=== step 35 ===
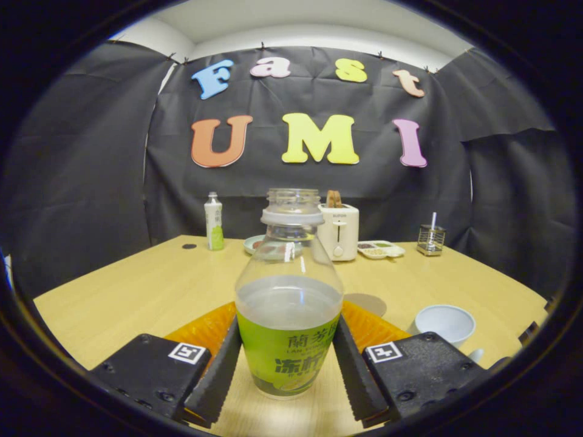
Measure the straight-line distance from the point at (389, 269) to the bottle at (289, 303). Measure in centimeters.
About 45.8 centimeters
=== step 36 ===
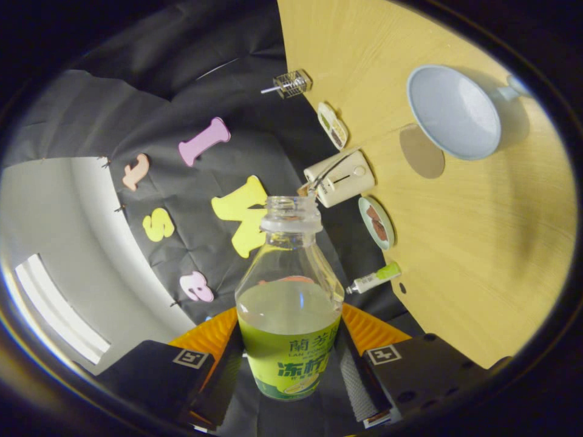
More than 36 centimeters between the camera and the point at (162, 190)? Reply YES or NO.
YES
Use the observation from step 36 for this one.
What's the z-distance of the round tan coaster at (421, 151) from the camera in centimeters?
About 28.6 centimeters
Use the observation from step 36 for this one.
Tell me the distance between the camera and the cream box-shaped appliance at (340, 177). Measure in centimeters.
About 49.7 centimeters
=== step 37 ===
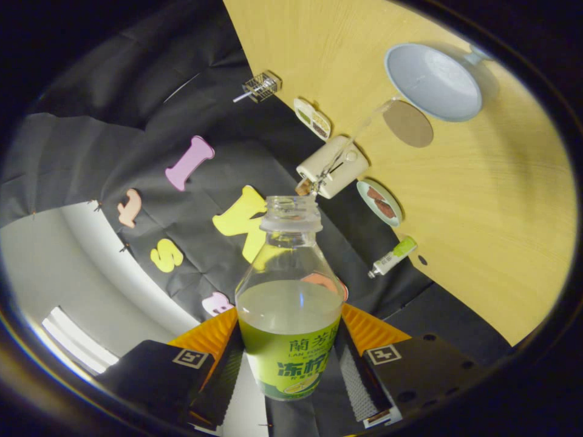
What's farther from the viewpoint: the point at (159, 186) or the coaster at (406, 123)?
The point at (159, 186)
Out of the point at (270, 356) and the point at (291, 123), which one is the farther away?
The point at (291, 123)
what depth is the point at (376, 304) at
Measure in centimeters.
About 88.1 centimeters
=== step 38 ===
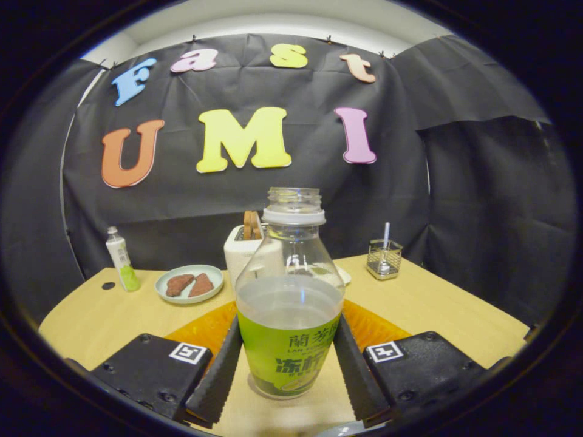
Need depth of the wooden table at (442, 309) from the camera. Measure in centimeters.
About 27.9 centimeters
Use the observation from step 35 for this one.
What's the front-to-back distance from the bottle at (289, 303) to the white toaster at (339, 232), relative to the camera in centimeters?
About 42.7 centimeters
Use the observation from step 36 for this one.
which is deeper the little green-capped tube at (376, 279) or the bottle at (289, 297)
The little green-capped tube
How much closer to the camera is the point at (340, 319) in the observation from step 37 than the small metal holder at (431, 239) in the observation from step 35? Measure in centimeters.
43.7 centimeters
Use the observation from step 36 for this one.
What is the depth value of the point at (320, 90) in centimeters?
About 49.4 centimeters
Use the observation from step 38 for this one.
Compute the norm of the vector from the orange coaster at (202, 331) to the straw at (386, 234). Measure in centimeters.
About 55.9 centimeters
